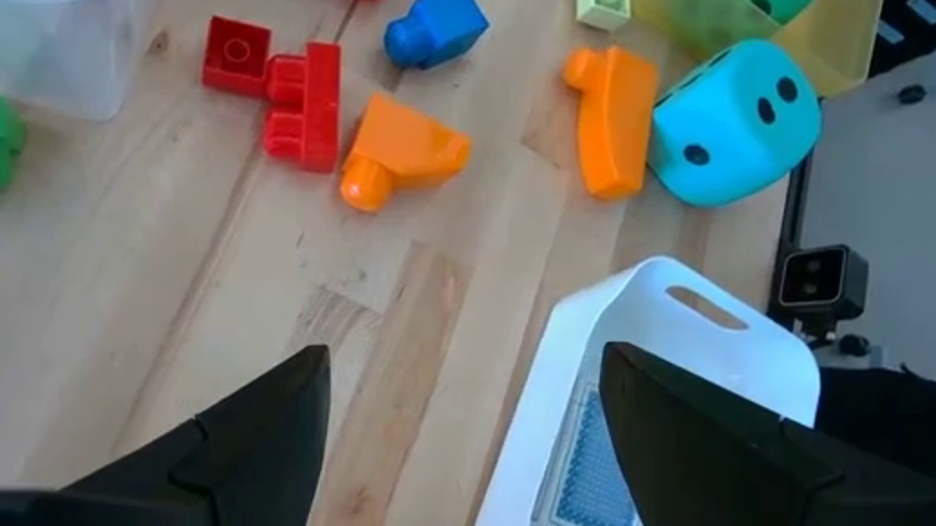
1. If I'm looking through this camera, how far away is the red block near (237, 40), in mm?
308 millimetres
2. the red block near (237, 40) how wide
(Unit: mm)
32 millimetres
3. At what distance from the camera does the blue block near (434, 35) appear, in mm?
341 millimetres
